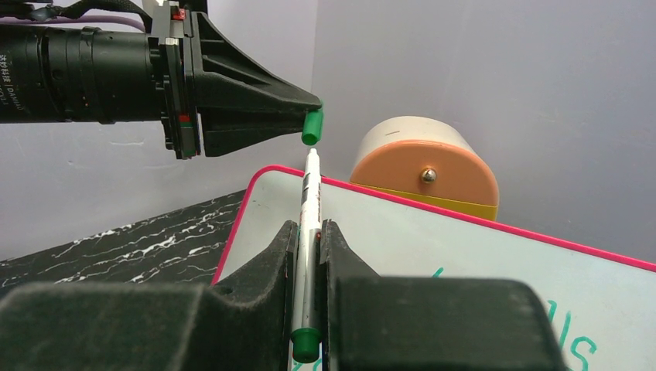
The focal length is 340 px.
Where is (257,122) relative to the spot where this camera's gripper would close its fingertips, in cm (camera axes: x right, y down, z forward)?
(-3.9, -6.2, 7.3)

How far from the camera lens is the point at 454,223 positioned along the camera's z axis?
27.8 centimetres

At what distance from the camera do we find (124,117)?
0.213 metres

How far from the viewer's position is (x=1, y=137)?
0.504m

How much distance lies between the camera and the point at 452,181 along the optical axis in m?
0.472

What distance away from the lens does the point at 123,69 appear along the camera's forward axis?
195mm

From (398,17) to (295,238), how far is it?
699mm

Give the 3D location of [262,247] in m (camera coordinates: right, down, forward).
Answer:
(-0.062, 0.055, 0.313)

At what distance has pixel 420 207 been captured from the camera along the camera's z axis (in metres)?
0.288

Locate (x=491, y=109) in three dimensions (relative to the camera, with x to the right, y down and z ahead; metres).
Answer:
(0.298, -0.146, 0.610)

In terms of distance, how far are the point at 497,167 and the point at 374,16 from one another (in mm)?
410

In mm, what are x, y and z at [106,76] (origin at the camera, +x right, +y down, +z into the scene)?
(-130, -66, 194)

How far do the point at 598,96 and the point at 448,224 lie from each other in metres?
0.416

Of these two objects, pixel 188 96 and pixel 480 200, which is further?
pixel 480 200

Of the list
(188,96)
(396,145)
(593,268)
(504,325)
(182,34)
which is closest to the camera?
(504,325)

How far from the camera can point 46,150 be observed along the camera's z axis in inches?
21.59

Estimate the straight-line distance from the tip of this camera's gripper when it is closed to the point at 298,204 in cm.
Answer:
16.8

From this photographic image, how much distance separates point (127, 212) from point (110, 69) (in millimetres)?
575

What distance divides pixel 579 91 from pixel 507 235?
0.399 meters

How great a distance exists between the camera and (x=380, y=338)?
0.031m

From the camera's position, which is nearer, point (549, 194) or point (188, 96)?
point (188, 96)

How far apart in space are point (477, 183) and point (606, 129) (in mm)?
232

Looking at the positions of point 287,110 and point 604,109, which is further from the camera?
point 604,109

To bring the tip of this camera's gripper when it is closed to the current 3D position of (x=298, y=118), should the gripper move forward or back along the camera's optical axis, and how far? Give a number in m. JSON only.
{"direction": "forward", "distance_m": 0.077}

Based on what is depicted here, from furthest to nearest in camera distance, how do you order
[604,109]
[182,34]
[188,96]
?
[604,109] > [182,34] > [188,96]

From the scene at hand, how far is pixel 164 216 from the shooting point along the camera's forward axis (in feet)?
2.219

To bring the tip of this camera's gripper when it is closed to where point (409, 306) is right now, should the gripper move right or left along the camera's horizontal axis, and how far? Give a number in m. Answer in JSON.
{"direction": "right", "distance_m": 0.016}
